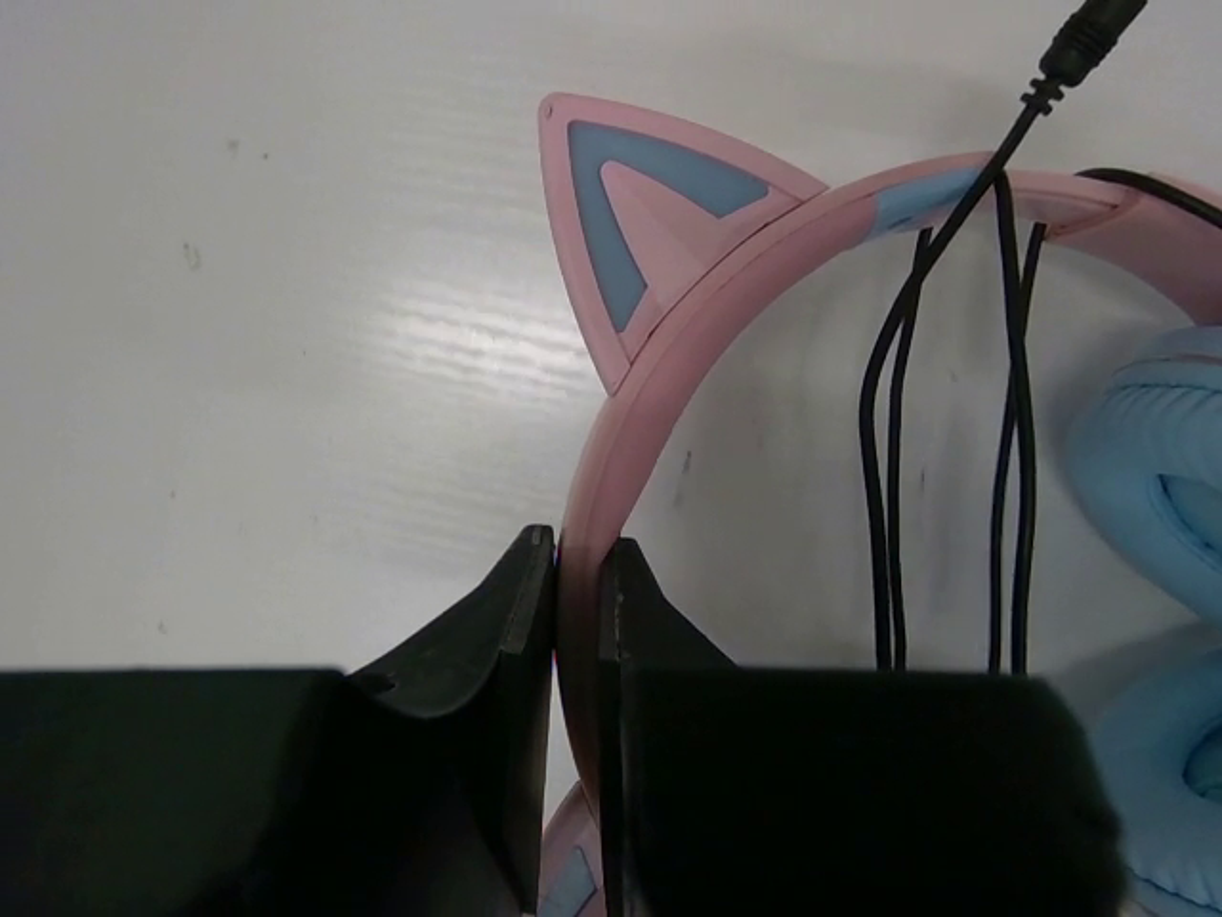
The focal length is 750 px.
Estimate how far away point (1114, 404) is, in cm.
15.7
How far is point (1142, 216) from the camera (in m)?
0.138
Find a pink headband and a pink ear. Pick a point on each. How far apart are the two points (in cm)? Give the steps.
Pink headband: at (684, 228), depth ≈ 13.1 cm
Pink ear: at (655, 195), depth ≈ 13.1 cm
Gap across the image ≈ 0.8 cm
Depth gap = 13.1 - 13.1 = 0.0 cm
Distance = √(gap across the image² + depth gap²) = √(0.8² + 0.0²) = 0.8 cm
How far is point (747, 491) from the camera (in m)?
0.208
